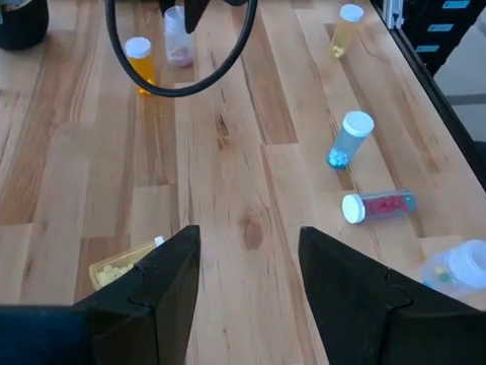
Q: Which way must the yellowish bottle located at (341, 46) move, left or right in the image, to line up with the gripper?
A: Left
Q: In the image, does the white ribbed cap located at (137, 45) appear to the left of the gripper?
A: Yep
